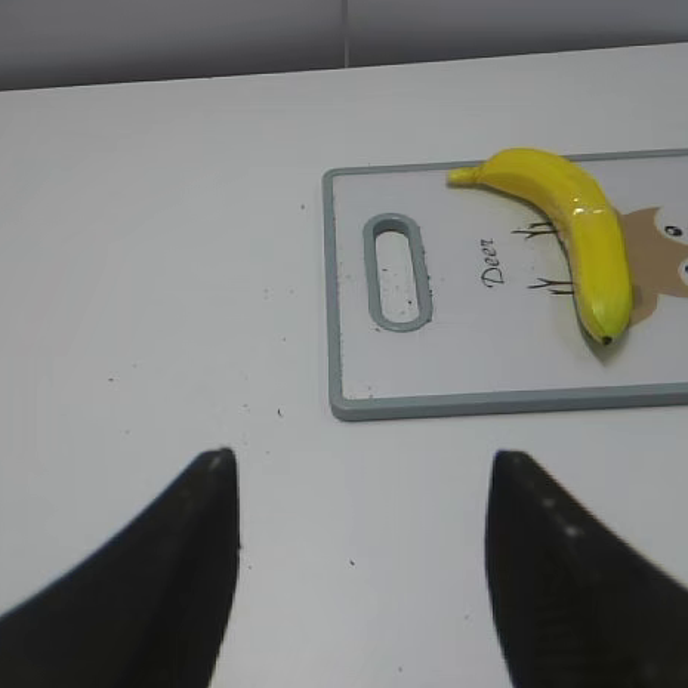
(1) Is the banana at pixel [540, 178] on the left or right of the gripper as seen in the photo?
(A) left
(B) right
Solution: B
(2) How far forward of the tool tip is the banana at pixel [540, 178], along the tool axis?
(A) 227mm
(B) 692mm
(C) 396mm
Solution: C
